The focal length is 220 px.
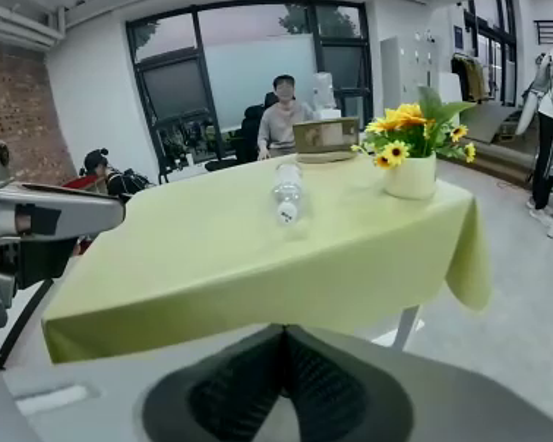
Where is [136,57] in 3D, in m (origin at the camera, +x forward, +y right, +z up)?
(2.341, -1.955, 2.234)

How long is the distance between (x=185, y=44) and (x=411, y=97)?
3344mm

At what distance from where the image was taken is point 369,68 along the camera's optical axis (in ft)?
9.982

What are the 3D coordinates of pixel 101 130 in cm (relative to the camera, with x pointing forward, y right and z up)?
(238.1, -233.1, 117.6)

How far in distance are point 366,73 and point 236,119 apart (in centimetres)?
231.0

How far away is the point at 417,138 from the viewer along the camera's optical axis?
13.05 inches

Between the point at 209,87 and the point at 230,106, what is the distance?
15.63 inches

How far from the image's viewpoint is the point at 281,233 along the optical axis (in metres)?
0.345

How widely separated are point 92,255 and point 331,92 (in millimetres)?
3000

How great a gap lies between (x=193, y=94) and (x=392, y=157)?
328.5 cm

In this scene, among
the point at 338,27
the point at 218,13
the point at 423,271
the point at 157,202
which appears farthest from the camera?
the point at 338,27

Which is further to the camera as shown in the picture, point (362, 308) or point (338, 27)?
point (338, 27)

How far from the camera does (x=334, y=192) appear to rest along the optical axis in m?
0.453

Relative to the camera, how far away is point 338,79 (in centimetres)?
310.4

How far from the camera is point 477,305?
1.358ft

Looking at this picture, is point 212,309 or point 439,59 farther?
point 439,59

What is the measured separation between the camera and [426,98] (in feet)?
0.941

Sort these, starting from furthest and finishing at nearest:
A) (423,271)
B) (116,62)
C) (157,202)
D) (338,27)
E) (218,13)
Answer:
(338,27)
(218,13)
(116,62)
(157,202)
(423,271)

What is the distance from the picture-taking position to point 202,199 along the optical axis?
543 mm

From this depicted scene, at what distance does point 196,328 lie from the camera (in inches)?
11.35

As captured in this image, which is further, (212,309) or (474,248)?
(474,248)

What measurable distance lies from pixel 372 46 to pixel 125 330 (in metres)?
4.276

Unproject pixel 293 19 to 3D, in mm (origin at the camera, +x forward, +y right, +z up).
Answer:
(2579, 223, 2993)
